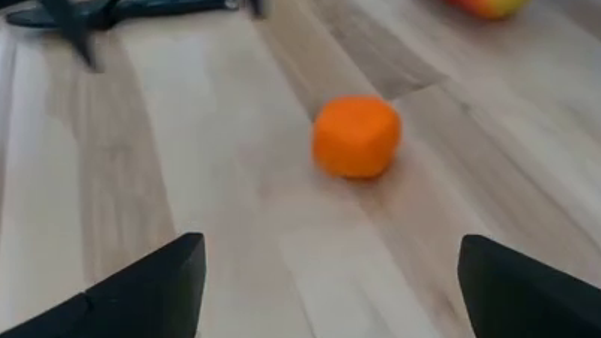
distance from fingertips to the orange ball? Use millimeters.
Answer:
I estimate 115 mm.
